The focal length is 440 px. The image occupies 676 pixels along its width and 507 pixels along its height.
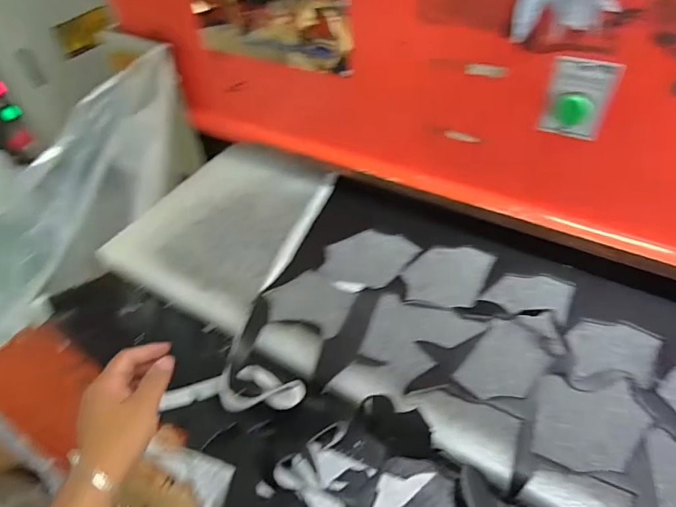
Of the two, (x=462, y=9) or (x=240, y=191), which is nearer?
(x=462, y=9)

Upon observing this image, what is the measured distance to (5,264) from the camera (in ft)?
2.47

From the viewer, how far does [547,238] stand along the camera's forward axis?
2.049 feet

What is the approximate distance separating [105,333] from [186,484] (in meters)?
0.26

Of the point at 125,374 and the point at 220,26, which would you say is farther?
the point at 220,26

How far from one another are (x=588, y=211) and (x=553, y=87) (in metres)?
0.19

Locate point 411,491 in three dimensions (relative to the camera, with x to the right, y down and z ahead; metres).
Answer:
(0.081, 0.262, 0.489)

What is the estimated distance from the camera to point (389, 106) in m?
0.69

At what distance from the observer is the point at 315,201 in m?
0.75

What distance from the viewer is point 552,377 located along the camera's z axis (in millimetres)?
527

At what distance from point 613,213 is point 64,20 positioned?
1.25m

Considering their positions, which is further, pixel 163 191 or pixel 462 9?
pixel 163 191

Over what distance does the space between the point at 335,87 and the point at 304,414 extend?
1.594 ft

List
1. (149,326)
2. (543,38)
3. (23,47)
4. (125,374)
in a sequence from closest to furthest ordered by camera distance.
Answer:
(125,374) < (543,38) < (149,326) < (23,47)

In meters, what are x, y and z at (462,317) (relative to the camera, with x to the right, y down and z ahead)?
(0.166, 0.086, 0.591)

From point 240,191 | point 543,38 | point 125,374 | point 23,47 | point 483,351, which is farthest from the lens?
point 23,47

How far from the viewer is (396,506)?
0.47 metres

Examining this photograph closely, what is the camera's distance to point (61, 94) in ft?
3.75

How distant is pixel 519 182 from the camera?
658mm

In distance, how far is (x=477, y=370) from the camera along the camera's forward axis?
0.54 meters

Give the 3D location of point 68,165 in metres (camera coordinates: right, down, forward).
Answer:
(-0.473, -0.155, 0.780)

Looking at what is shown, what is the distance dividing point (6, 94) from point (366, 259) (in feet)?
3.37

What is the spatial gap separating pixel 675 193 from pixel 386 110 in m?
0.40
